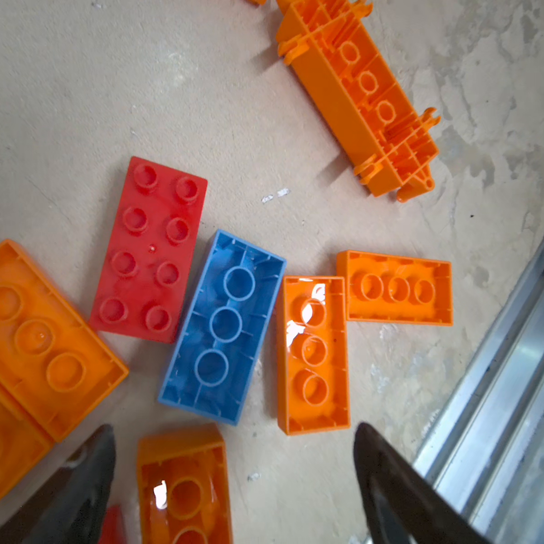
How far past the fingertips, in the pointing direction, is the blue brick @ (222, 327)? around 0.038 meters
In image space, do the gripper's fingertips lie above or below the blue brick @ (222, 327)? below
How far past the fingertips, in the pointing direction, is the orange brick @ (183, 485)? around 0.005 meters
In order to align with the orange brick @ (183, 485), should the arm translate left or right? left
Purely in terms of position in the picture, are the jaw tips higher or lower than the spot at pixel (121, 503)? higher
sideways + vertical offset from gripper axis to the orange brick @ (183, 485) 0.018 meters left; 0.033 meters down
